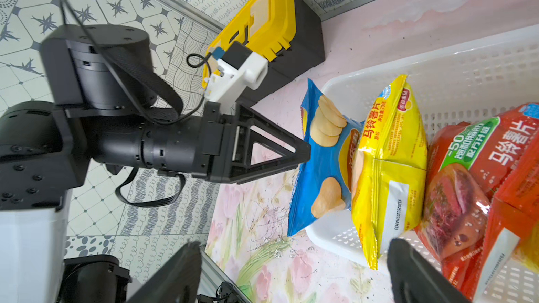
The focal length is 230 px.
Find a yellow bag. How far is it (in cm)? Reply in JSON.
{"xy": [392, 150], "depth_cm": 23.4}
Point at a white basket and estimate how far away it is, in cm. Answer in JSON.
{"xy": [477, 77], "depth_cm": 30.7}
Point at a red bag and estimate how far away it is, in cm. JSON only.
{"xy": [498, 162], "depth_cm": 17.8}
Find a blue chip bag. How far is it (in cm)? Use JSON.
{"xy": [321, 193], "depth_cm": 25.9}
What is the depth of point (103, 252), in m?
0.64
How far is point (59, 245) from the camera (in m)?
0.23
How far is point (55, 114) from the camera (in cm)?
18.3
